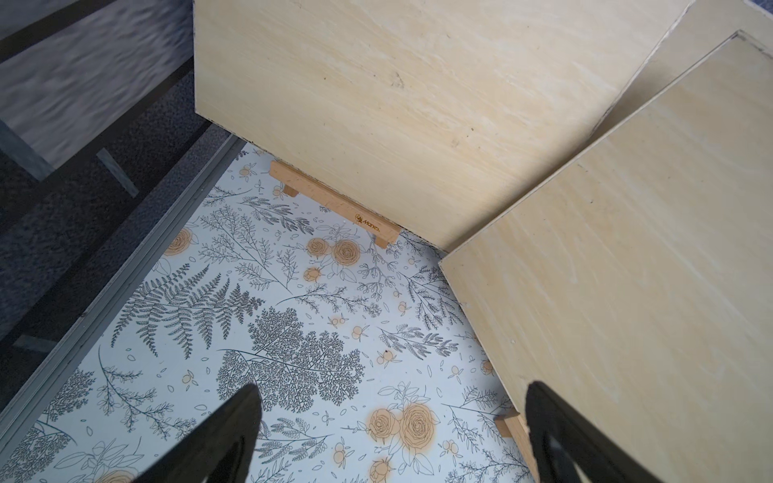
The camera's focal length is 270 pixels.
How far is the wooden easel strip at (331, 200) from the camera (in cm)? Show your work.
Actual size: about 19.0 cm
Edges: (270, 167), (397, 237)
Size in pixels = sqrt((397 - 270)^2 + (237 - 167)^2) = 145 px
Depth = focal length * actual size / size in pixels = 270 * 19.0 / 145 = 35.4 cm
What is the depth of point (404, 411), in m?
0.316
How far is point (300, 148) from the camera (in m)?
0.356
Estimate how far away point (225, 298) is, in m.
0.326
